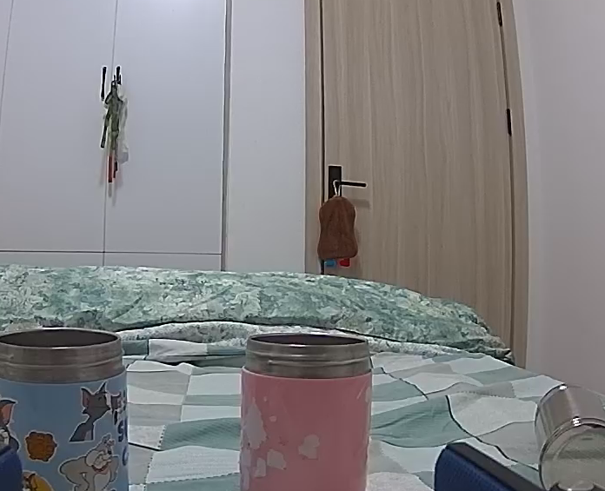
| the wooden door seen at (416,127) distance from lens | 8.4 ft. |
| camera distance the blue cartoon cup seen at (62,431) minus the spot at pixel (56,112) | -6.5 ft. |
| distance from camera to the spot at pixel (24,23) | 7.6 ft. |
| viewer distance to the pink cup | 1.2 ft. |
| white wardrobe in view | True. |
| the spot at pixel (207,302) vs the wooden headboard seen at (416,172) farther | Not in this picture. |
